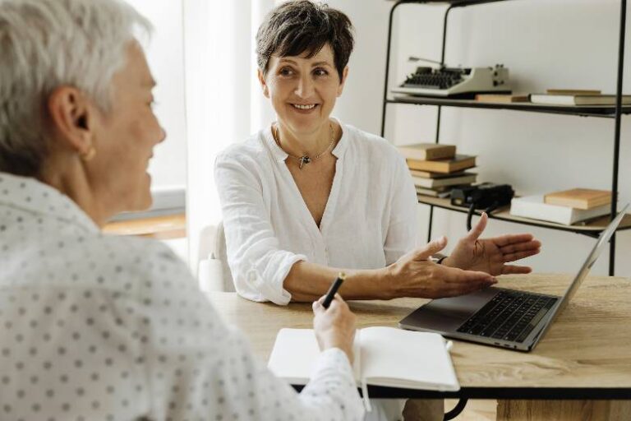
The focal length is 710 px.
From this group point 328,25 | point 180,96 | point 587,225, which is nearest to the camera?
point 328,25

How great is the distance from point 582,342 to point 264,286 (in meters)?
0.64

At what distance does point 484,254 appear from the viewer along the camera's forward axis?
66.7 inches

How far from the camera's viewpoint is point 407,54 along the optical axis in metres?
3.43

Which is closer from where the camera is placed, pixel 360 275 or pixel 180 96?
pixel 360 275

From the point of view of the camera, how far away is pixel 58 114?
763 millimetres

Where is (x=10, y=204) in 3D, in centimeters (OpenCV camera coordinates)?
(-33, -1, 76)

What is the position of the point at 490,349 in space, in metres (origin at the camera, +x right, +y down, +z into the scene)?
(0.31, 0.25, 1.28)

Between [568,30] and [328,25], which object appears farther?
[568,30]

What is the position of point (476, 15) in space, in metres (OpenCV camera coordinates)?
(0.71, -0.85, 3.11)

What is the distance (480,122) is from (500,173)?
0.25 m

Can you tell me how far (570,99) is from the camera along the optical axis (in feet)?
7.91

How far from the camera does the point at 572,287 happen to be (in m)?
1.37

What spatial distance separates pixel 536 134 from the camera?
116 inches

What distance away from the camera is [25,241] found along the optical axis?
74 cm

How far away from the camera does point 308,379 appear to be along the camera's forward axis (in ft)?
3.71

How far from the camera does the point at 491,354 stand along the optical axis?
4.14 feet

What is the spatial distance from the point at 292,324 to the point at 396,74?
225 cm

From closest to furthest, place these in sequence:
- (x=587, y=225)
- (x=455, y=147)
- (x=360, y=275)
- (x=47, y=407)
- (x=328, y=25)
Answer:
(x=47, y=407) → (x=360, y=275) → (x=328, y=25) → (x=587, y=225) → (x=455, y=147)

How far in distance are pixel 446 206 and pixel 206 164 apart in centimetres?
101

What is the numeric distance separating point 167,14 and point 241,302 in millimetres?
2391

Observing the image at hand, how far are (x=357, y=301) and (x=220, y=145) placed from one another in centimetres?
160

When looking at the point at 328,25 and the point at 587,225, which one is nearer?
the point at 328,25
